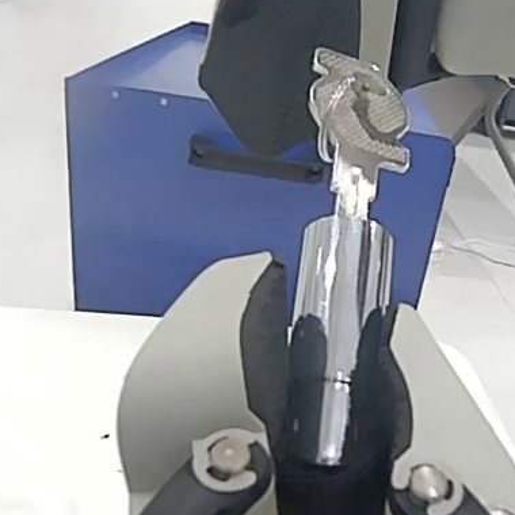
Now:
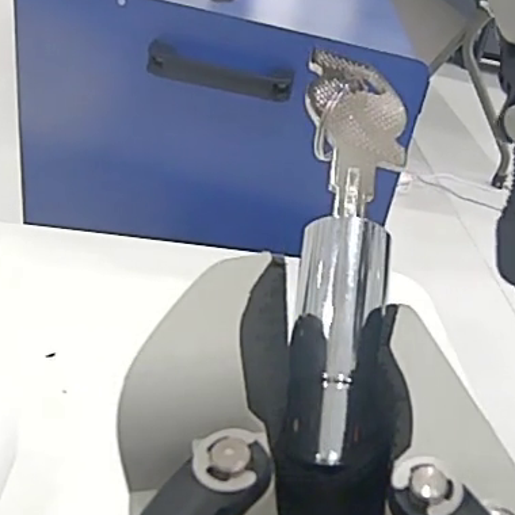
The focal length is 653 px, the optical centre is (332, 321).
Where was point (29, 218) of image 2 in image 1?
[81, 305]
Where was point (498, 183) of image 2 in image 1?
out of view
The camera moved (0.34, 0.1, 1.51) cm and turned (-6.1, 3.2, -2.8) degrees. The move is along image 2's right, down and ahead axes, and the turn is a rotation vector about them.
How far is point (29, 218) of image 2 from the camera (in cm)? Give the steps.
In image 1: (81, 305)
Lens distortion: small
With the camera's turn undone = (81, 305) rotated by (6.1, -3.2, 2.8) degrees = (38, 220)
Shift in x = 38 − 29 = 9 px, too small to triangulate
Estimated depth ≈ 72.4 cm
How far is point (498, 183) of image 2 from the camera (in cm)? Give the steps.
In image 1: out of view, so can't triangulate
Estimated depth ≈ 265.1 cm
